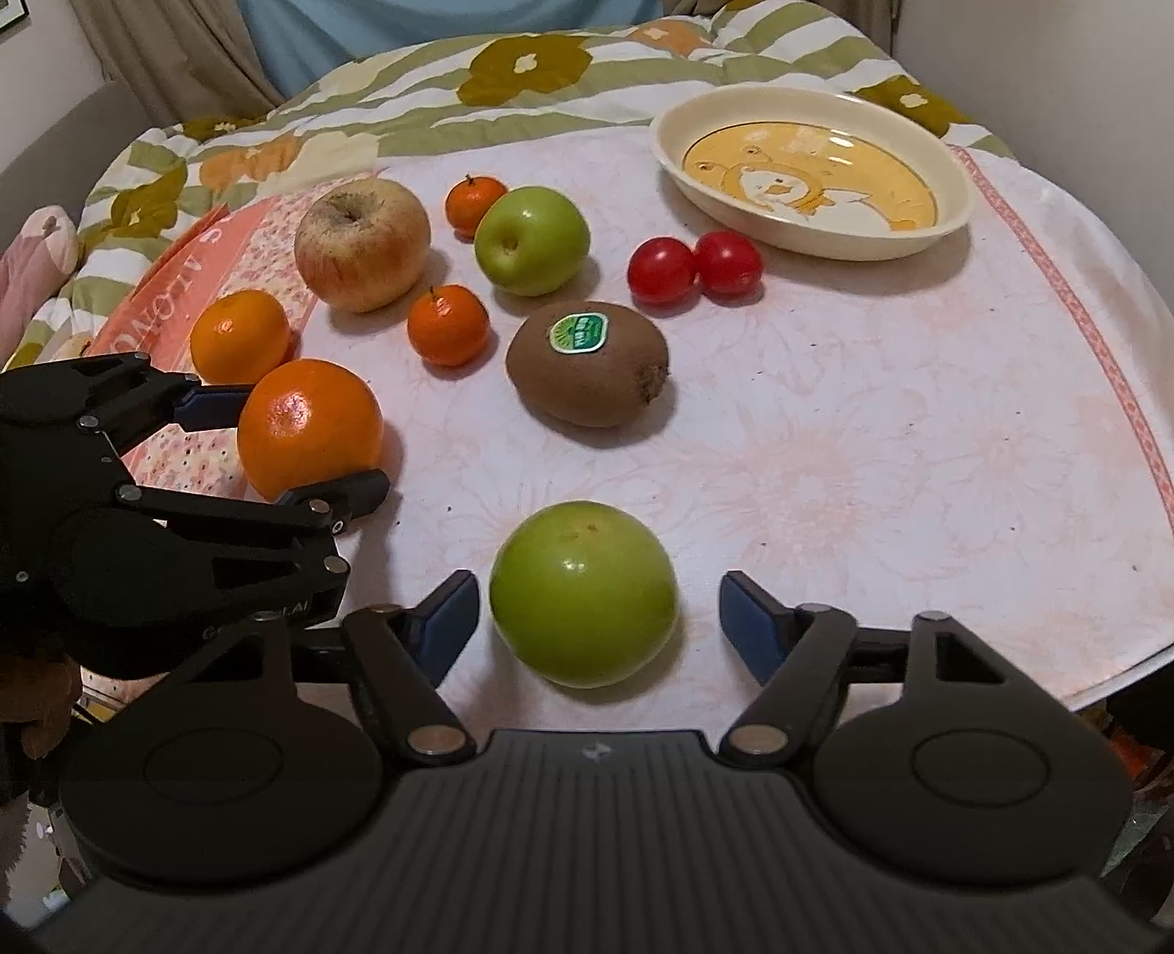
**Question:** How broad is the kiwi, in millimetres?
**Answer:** about 60 millimeters

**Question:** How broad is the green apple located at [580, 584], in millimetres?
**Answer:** about 46 millimeters

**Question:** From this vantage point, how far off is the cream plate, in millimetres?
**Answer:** about 296 millimeters

